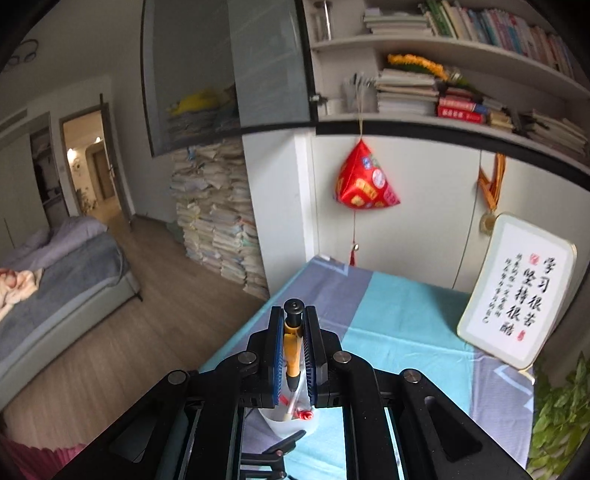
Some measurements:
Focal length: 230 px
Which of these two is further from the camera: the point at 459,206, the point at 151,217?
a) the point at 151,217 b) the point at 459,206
a
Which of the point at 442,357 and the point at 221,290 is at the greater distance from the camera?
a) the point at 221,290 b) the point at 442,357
a
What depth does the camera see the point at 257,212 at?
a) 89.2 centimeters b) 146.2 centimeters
a
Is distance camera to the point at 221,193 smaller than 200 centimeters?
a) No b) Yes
b
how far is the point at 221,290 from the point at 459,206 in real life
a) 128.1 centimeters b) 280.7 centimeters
a
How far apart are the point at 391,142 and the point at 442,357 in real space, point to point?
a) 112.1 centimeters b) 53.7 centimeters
b
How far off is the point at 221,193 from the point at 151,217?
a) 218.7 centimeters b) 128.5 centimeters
a
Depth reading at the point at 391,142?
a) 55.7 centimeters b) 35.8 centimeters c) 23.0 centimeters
a
